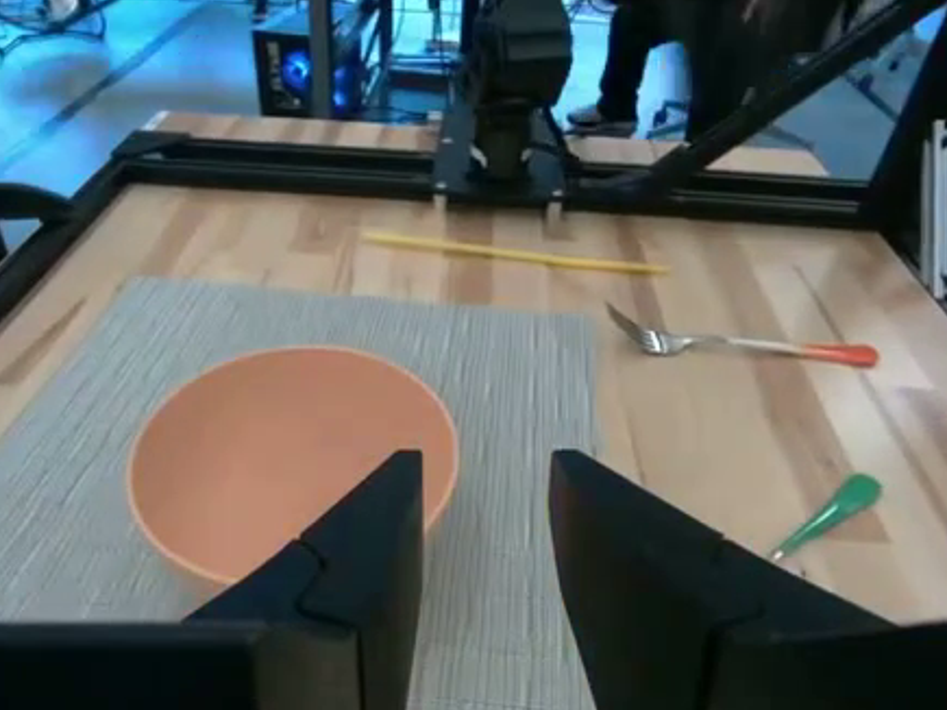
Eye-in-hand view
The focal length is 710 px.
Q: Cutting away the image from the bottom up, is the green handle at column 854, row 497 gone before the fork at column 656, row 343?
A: yes
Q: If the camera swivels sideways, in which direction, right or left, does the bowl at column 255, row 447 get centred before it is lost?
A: left
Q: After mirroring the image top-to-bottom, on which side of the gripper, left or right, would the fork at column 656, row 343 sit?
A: right
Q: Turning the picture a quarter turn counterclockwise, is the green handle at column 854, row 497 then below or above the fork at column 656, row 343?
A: above
